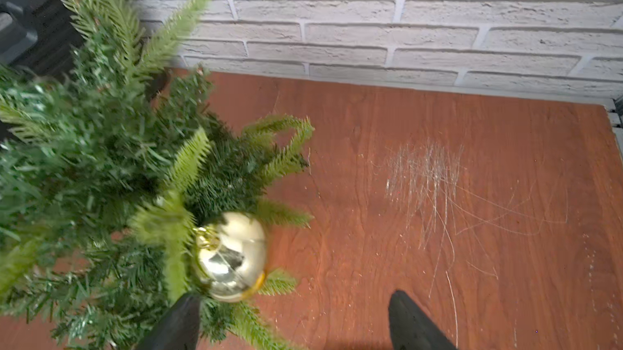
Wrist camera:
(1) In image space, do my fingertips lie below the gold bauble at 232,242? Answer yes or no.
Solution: yes
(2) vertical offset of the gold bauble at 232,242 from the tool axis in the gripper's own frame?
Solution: 0.037 m down
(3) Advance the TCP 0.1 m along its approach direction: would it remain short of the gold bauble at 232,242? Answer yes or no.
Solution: no
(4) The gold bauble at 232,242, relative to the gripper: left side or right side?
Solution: left
